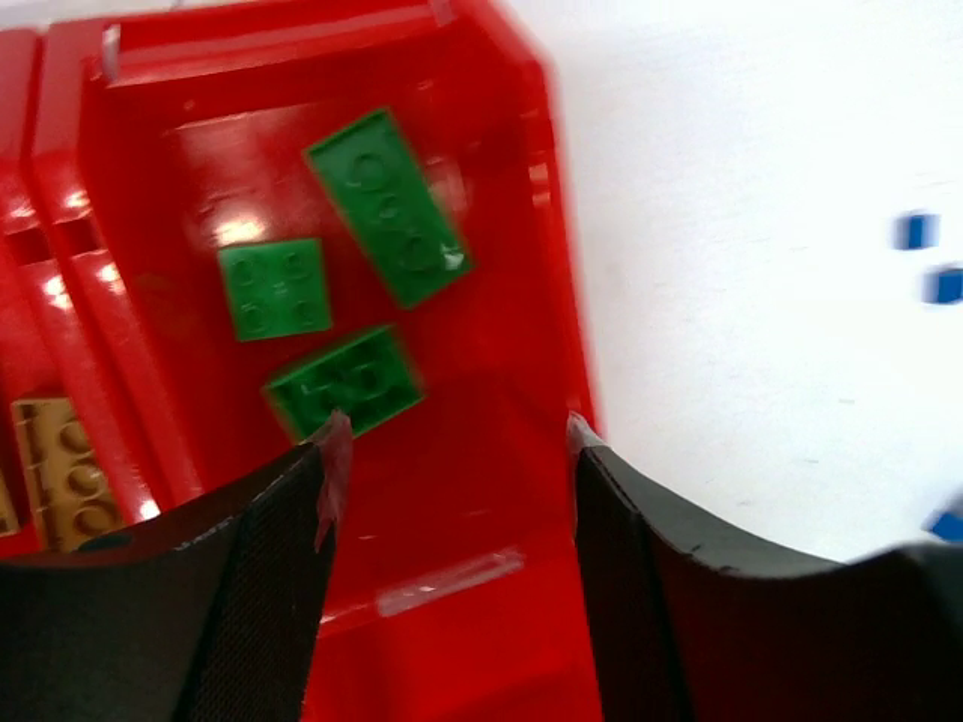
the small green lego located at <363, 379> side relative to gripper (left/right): Left
